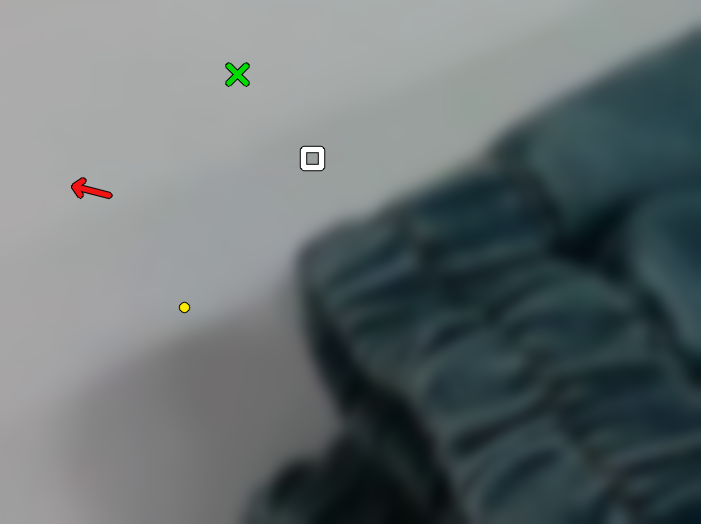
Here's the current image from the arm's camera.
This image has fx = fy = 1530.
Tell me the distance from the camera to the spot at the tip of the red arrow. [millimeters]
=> 300
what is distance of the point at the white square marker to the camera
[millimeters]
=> 300
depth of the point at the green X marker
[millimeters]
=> 309
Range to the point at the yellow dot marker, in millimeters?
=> 289
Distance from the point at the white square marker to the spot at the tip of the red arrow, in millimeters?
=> 47
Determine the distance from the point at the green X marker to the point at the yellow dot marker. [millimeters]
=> 51
